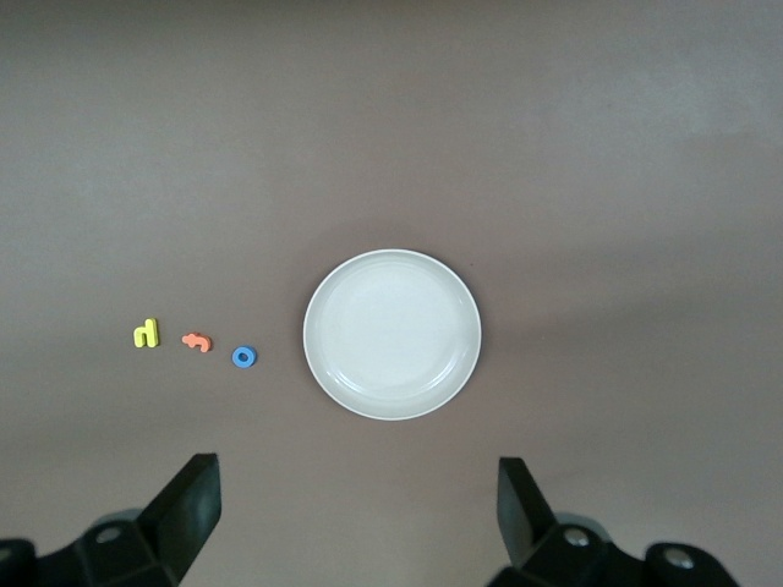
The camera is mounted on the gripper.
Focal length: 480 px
(1) Please report the distance between the lens and the plate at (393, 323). Report lengths in centimetres.
Solution: 54.6
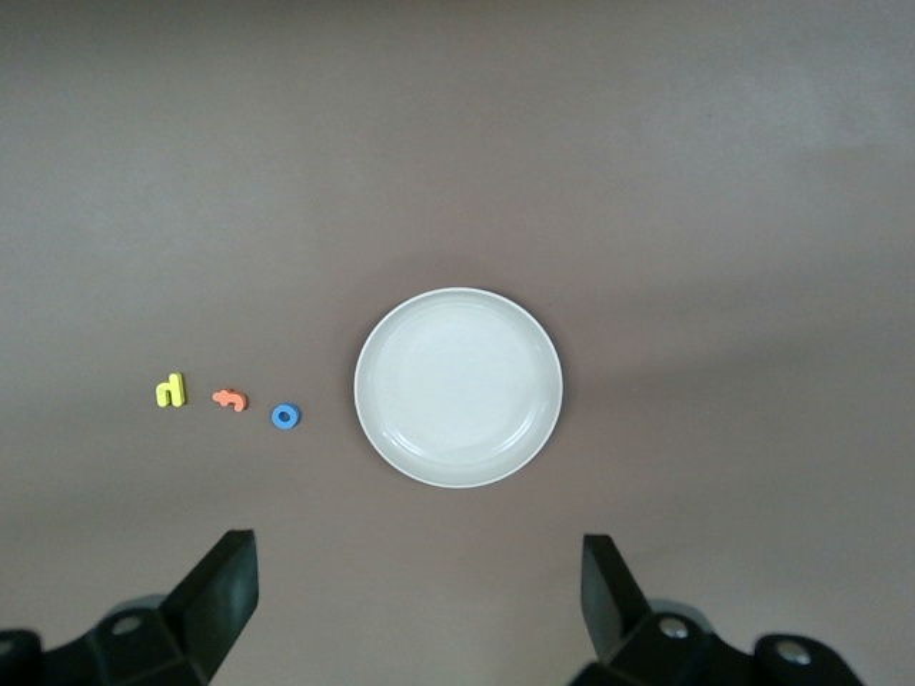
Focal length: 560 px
(2) Please report the distance between the lens and the plate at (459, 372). Report lengths in centimetres.
Solution: 54.4
